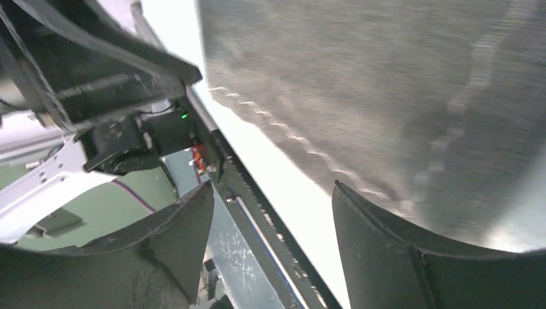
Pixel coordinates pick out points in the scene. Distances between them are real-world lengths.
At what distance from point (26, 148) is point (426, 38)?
2.702 ft

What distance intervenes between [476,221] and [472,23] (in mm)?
79

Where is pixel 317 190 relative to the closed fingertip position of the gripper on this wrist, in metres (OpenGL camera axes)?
(0.035, -0.012, -0.075)

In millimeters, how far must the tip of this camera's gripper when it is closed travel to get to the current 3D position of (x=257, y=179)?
173

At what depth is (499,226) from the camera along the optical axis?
0.382 ft

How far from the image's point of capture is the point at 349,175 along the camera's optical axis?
0.557ft

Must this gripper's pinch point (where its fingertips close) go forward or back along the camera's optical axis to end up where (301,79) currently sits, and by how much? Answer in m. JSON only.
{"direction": "forward", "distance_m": 0.033}

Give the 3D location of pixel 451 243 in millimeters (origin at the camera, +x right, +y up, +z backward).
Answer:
(45, -23, -70)

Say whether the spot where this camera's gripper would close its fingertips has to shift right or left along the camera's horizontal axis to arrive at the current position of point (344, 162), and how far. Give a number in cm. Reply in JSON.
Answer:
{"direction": "right", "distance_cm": 4.4}

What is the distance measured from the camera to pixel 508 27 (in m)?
0.09

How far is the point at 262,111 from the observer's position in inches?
9.02

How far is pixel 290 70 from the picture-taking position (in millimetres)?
187

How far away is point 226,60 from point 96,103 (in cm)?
10.9

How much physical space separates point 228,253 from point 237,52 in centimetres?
45.3

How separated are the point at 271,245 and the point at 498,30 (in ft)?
1.04

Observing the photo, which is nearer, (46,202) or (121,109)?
(121,109)

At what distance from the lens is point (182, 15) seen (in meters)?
0.34

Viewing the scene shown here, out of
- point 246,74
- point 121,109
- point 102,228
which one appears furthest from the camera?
point 102,228

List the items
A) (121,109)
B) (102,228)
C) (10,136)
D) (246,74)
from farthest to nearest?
(102,228) → (10,136) → (246,74) → (121,109)

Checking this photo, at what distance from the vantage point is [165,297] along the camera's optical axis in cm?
8.1

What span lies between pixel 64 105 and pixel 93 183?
23.0 cm

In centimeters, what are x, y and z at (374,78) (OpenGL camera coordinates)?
(4.9, 3.8, -13.6)

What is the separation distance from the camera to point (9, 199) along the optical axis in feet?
1.18

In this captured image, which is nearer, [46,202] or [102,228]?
[46,202]

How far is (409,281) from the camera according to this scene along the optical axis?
6.3cm

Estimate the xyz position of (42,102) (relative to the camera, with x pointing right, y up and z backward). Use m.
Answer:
(-0.154, 0.035, -0.182)

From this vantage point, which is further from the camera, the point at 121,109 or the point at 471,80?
the point at 121,109
